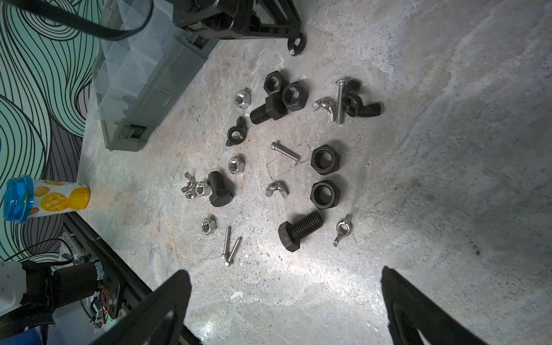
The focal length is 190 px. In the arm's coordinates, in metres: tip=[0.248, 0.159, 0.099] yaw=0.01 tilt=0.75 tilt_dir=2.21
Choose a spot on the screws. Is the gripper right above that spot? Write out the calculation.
Screws: at (301, 231)
Going straight down, the gripper lands at: (332, 241)
Gap right in the image: about -0.024 m
Gap up in the image: about 0.008 m
Image right, in the arm's axes = (cos(yaw), sin(yaw)) = (cos(0.01), sin(0.01)) = (1.000, 0.010)
Image up, in the arm's axes = (-sin(yaw), cos(yaw)) = (-0.010, 1.000)
Move = gap right * image right + gap up * image up = -0.024 * (1.000, 0.010) + 0.008 * (-0.010, 1.000) = (-0.024, 0.008) m
Target = tip + move = (0.248, 0.159) + (-0.024, 0.008) = (0.224, 0.167) m
Length of the move = sqrt((-0.024)^2 + 0.008^2) = 0.025 m
Lined up (within 0.02 m)? 0.025 >= 0.02, so no
